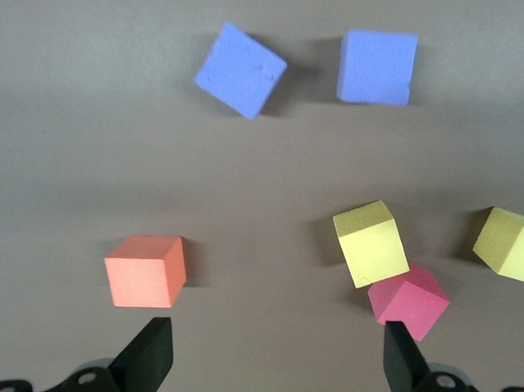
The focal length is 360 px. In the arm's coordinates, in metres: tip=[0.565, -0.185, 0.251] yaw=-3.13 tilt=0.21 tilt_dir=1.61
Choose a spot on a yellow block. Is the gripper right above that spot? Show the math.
Yellow block: at (365, 230)
Where the gripper would land: (290, 190)
Offset right in the image ~ 0.077 m
Offset up in the image ~ -0.028 m
Image right, in the arm's axes = (cos(yaw), sin(yaw)) = (cos(-3.13), sin(-3.13)) = (-1.000, -0.012)
Image up, in the arm's axes = (-sin(yaw), cos(yaw)) = (0.012, -1.000)
Move = offset right * image right + offset up * image up = 0.077 * (-1.000, -0.012) + (-0.028) * (0.012, -1.000) = (-0.077, 0.027) m
Target = tip + move = (0.565, -0.185) + (-0.077, 0.027) = (0.488, -0.158) m
Length of the move = sqrt((-0.077)**2 + 0.027**2) = 0.082 m
Lined up (within 0.02 m)? 0.082 >= 0.02, so no
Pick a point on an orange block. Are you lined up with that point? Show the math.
Orange block: at (145, 267)
Where the gripper would land: (290, 190)
Offset right in the image ~ -0.152 m
Offset up in the image ~ -0.065 m
Image right, in the arm's axes = (cos(yaw), sin(yaw)) = (cos(-3.13), sin(-3.13)) = (-1.000, -0.012)
Image up, in the arm's axes = (-sin(yaw), cos(yaw)) = (0.012, -1.000)
Move = offset right * image right + offset up * image up = -0.152 * (-1.000, -0.012) + (-0.065) * (0.012, -1.000) = (0.151, 0.067) m
Target = tip + move = (0.565, -0.185) + (0.151, 0.067) = (0.716, -0.118) m
Length of the move = sqrt(0.151**2 + 0.067**2) = 0.165 m
Lined up (within 0.02 m)? 0.165 >= 0.02, so no
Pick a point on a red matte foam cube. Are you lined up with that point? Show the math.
Red matte foam cube: at (411, 298)
Where the gripper would land: (290, 190)
Offset right in the image ~ 0.130 m
Offset up in the image ~ -0.110 m
Image right, in the arm's axes = (cos(yaw), sin(yaw)) = (cos(-3.13), sin(-3.13)) = (-1.000, -0.012)
Image up, in the arm's axes = (-sin(yaw), cos(yaw)) = (0.012, -1.000)
Move = offset right * image right + offset up * image up = 0.130 * (-1.000, -0.012) + (-0.110) * (0.012, -1.000) = (-0.131, 0.108) m
Target = tip + move = (0.565, -0.185) + (-0.131, 0.108) = (0.434, -0.077) m
Length of the move = sqrt((-0.131)**2 + 0.108**2) = 0.170 m
Lined up (within 0.02 m)? 0.170 >= 0.02, so no
